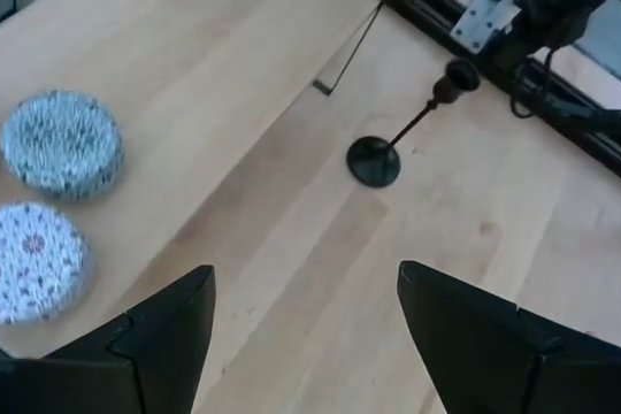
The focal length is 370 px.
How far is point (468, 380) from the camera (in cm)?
7.5
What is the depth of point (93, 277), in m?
0.222
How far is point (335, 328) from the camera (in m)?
0.392
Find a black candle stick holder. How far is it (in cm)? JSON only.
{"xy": [373, 156], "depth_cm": 45.4}
